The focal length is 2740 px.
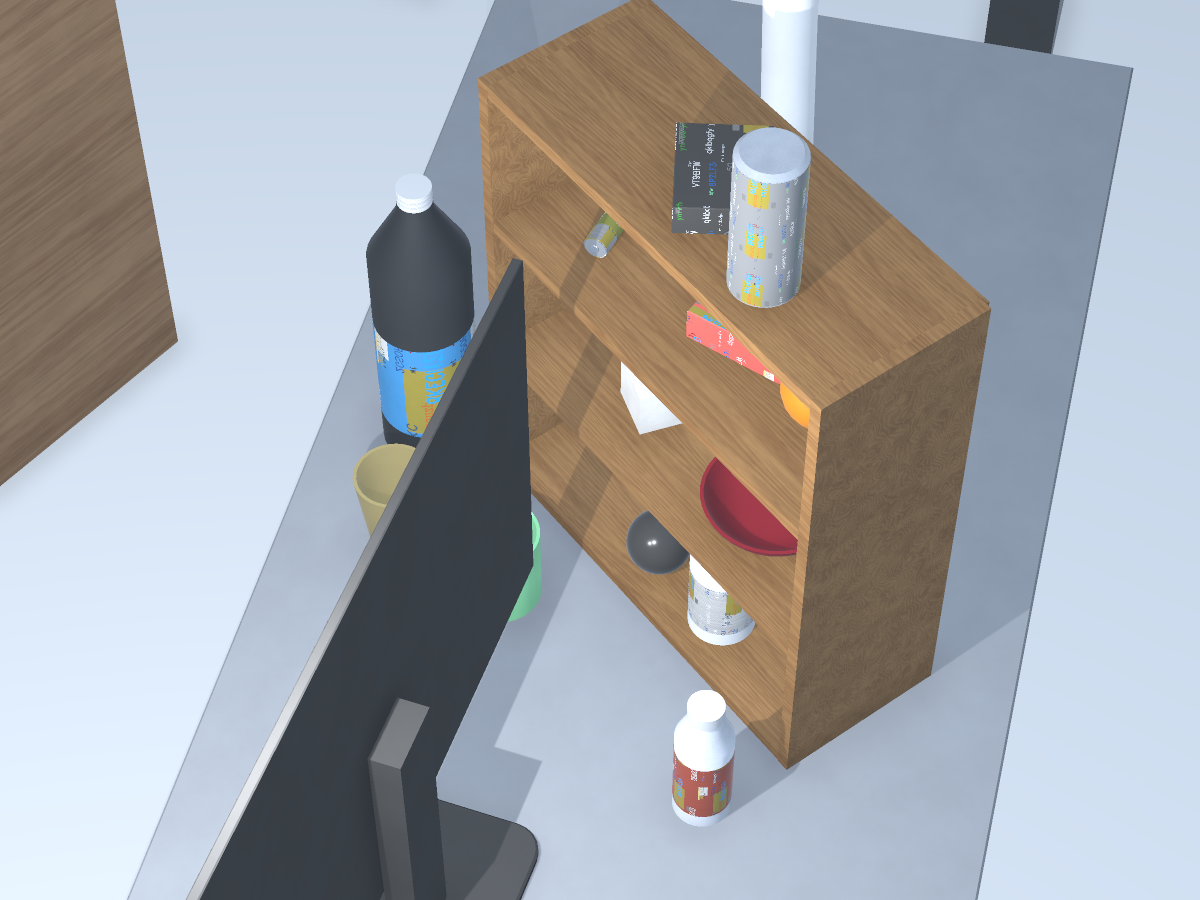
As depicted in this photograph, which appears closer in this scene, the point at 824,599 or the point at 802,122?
the point at 824,599

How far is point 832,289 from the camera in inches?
77.03

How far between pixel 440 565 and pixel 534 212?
365mm

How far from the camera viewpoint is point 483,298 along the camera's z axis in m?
2.57

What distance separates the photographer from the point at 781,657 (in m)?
2.30

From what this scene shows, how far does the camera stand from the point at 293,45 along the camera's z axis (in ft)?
13.14

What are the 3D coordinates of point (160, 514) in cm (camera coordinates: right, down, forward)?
(-55.6, 8.2, 346.3)

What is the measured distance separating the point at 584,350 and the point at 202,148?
1684mm

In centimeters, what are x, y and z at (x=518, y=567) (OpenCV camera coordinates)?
(-6.6, 9.5, 221.6)

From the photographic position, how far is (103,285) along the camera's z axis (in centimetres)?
344.3

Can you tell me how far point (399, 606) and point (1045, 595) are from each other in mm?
1632

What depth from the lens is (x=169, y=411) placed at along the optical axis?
3.57m

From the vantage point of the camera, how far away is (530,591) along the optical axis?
2.33m

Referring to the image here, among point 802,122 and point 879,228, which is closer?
point 879,228

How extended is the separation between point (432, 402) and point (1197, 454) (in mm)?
1465

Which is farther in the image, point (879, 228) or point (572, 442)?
point (572, 442)

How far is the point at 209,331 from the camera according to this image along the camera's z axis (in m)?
3.66
